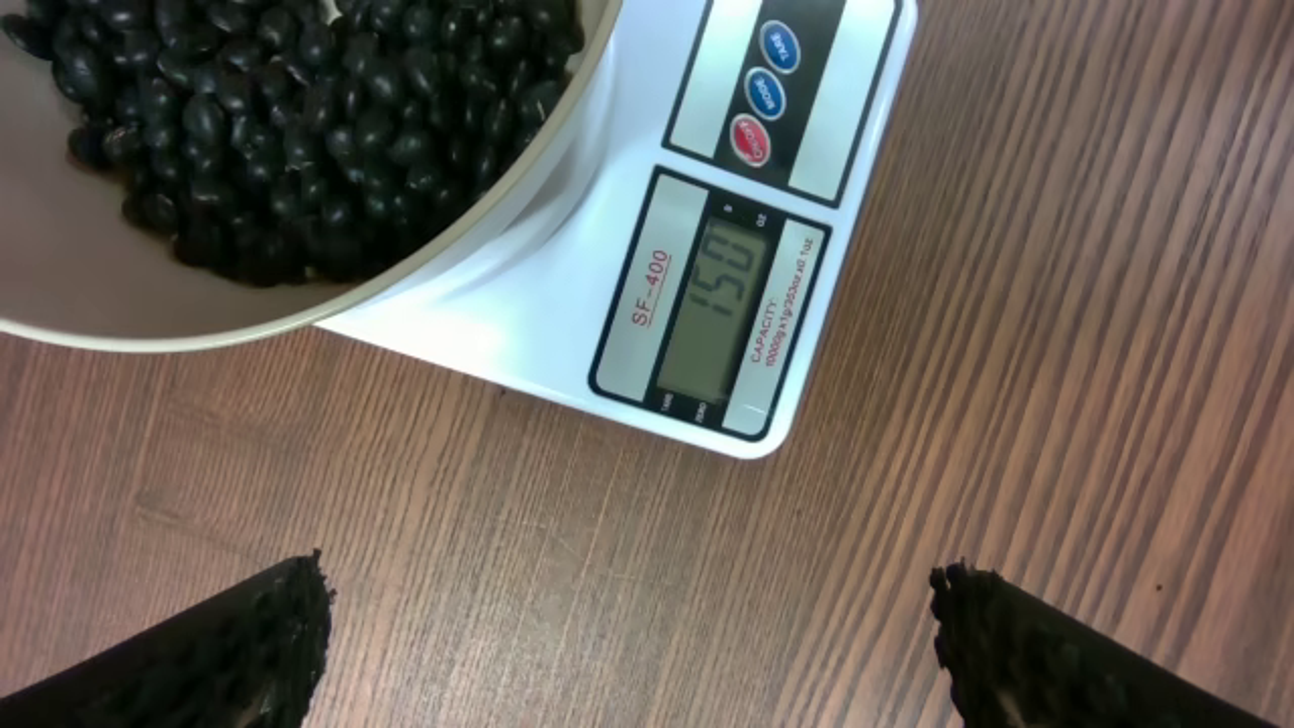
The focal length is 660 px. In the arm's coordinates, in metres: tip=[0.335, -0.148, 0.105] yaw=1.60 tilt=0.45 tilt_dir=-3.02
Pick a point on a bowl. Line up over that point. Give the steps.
Bowl: at (470, 235)
Spot straight below the gripper: (662, 469)
Gap right in the image: about -0.031 m
Gap up in the image: about 0.056 m
Image right, in the arm's axes = (cos(yaw), sin(yaw)) = (cos(1.60), sin(1.60)) = (-0.029, 1.000)
Image up, in the arm's axes = (-sin(yaw), cos(yaw)) = (-1.000, -0.029)
Move = gap right * image right + gap up * image up = -0.031 * (-0.029, 1.000) + 0.056 * (-1.000, -0.029) = (-0.055, -0.033) m
Goal = tip + move = (0.335, -0.148) + (-0.055, -0.033) = (0.280, -0.181) m
Distance to move = sqrt((-0.055)^2 + (-0.033)^2) = 0.064 m
Lined up to begin with (within 0.02 m)? 0.064 >= 0.02, so no
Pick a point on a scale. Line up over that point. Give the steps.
Scale: at (856, 187)
Spot straight below the gripper: (662, 469)
Gap right in the image: about 0.057 m
Gap up in the image: about 0.086 m
Image right, in the arm's axes = (cos(yaw), sin(yaw)) = (cos(1.60), sin(1.60)) = (-0.029, 1.000)
Image up, in the arm's axes = (-sin(yaw), cos(yaw)) = (-1.000, -0.029)
Move = gap right * image right + gap up * image up = 0.057 * (-0.029, 1.000) + 0.086 * (-1.000, -0.029) = (-0.088, 0.055) m
Goal = tip + move = (0.335, -0.148) + (-0.088, 0.055) = (0.247, -0.093) m
Distance to move = sqrt((-0.088)^2 + 0.055^2) = 0.104 m
Lined up to begin with (within 0.02 m)? 0.104 >= 0.02, so no
